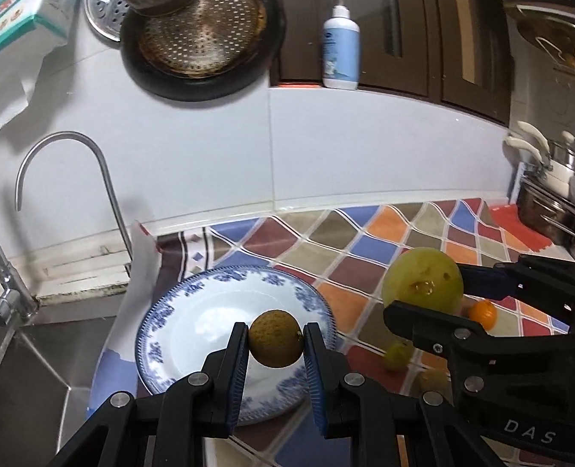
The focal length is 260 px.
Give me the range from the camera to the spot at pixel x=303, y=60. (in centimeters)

39.5

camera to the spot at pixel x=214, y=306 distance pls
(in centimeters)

30.0

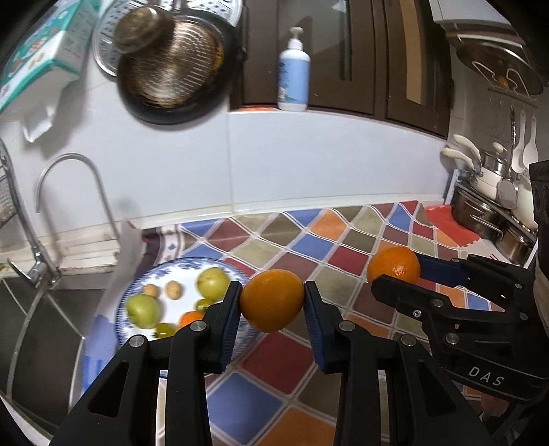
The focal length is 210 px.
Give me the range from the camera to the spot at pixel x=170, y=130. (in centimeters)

31.8

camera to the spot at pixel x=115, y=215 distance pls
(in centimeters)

36.8

